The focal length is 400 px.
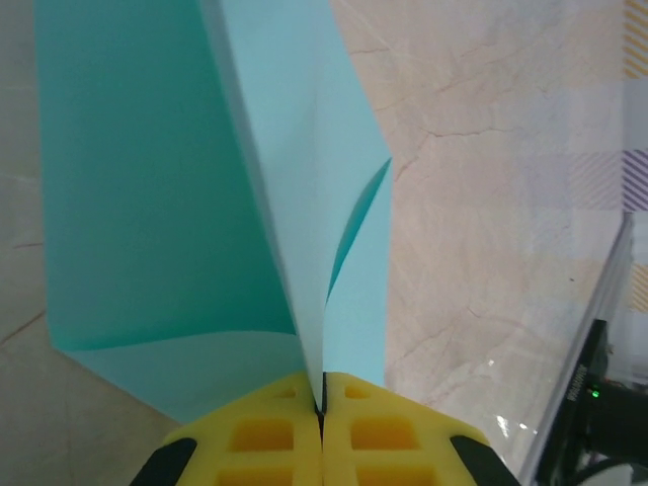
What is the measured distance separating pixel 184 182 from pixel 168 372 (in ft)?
0.13

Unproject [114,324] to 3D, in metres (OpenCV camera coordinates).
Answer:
(-0.038, 0.015, 0.075)

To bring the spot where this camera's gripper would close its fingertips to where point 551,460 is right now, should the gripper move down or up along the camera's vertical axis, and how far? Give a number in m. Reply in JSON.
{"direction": "down", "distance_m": 0.133}

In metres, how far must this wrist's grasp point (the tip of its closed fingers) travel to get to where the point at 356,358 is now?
0.04

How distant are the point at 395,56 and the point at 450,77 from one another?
0.127ft

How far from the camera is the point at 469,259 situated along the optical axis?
0.19 meters

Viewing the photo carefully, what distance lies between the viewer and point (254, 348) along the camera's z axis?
0.09 meters

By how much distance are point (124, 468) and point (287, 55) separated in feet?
0.33

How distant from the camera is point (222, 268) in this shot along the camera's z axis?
8.8 cm

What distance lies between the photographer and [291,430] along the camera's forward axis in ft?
0.21

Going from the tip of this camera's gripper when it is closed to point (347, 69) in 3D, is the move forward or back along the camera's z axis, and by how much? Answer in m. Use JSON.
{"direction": "forward", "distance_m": 0.024}

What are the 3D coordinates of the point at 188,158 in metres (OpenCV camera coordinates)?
(-0.027, -0.018, 0.082)

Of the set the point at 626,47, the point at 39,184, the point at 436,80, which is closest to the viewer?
the point at 39,184

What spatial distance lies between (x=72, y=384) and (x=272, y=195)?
0.187 ft

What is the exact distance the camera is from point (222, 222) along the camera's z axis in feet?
0.29

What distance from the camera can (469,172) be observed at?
179 millimetres

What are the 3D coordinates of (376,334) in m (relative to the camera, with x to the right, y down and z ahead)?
(0.020, 0.031, 0.137)

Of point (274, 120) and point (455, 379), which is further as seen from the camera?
point (455, 379)

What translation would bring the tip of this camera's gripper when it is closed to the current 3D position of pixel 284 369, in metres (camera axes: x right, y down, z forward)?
(-0.009, -0.004, 0.006)

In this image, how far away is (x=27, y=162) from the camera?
0.213 ft

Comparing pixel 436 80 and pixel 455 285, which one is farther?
pixel 455 285

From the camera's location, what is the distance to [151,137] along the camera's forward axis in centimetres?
7.6

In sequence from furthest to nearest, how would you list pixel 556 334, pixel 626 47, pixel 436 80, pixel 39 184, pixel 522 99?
pixel 626 47 → pixel 556 334 → pixel 522 99 → pixel 436 80 → pixel 39 184

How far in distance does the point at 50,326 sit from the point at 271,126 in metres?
0.06

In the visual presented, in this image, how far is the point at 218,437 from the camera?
63 millimetres

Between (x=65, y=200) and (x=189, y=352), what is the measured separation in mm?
38
